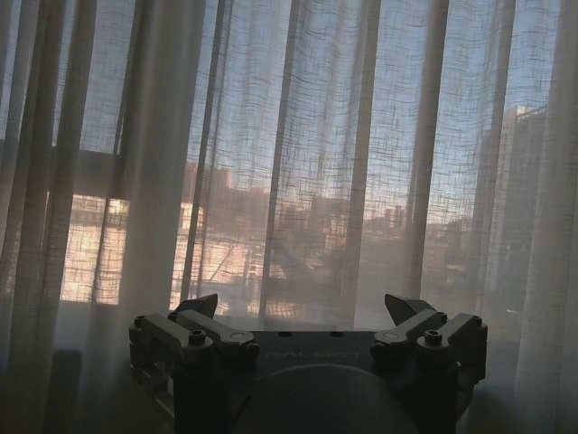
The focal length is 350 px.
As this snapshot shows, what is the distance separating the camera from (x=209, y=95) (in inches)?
34.08

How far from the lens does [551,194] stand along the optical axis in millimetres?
846

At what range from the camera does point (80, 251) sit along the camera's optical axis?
0.85m

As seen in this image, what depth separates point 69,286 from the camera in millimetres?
842

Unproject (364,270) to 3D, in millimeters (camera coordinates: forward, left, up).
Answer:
(862, -194, -125)

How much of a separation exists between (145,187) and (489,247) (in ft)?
2.81

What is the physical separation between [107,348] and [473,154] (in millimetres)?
1019

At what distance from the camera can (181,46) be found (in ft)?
2.87

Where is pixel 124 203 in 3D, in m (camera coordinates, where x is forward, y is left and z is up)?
(0.856, 0.391, 0.038)

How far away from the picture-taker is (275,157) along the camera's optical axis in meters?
0.86

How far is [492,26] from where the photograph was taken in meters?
0.90

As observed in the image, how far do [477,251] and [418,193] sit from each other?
0.671 feet

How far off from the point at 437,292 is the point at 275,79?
656 mm

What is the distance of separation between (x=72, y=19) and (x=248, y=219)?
648 mm

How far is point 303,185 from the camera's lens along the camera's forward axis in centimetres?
86.3

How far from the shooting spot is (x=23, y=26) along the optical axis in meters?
0.85

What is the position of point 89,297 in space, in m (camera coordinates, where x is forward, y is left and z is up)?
(0.847, 0.471, -0.187)

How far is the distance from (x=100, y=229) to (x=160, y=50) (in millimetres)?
463
